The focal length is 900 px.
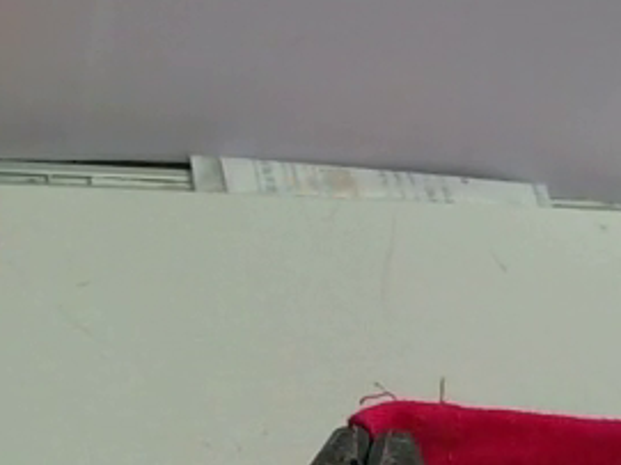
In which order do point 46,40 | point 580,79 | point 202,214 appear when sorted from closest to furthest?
point 46,40 → point 202,214 → point 580,79

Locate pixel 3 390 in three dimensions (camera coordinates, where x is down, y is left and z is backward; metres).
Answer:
(0.089, 0.169, -0.509)

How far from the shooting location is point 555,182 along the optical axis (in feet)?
2.681

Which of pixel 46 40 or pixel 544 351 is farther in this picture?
pixel 544 351

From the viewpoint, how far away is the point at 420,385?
0.599 metres

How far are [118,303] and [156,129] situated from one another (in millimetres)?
151

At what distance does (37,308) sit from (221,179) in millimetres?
187

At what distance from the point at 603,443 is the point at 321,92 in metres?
0.532

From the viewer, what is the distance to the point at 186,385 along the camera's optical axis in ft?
1.789

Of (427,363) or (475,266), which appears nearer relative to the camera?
(427,363)

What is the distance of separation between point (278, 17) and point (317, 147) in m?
0.129

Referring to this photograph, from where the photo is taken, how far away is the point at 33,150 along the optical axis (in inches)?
25.75

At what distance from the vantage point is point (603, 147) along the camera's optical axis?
0.794 meters

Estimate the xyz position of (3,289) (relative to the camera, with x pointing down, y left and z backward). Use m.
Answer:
(0.036, 0.181, -0.555)

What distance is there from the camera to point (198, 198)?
2.154 feet

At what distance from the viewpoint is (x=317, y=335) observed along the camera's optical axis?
60.3cm

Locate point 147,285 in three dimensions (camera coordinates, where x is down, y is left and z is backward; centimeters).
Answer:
(3.5, 10.2, -58.9)

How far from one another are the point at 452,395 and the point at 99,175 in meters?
0.292

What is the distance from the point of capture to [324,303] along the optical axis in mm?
624

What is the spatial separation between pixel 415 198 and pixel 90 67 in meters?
0.272

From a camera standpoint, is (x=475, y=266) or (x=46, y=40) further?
(x=475, y=266)

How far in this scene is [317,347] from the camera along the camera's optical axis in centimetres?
59.6

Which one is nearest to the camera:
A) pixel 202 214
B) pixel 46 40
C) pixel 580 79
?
pixel 46 40
